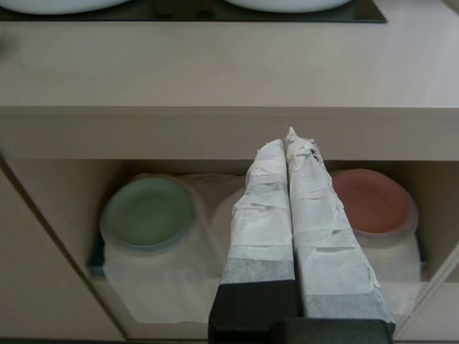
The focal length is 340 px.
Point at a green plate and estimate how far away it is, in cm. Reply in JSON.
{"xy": [148, 211], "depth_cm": 82.5}
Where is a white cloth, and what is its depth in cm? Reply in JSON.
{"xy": [156, 281], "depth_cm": 76.5}
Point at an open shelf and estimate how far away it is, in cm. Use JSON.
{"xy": [451, 206], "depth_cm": 69.6}
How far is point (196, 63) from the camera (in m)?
0.504
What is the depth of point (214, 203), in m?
0.855
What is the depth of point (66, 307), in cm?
83.4
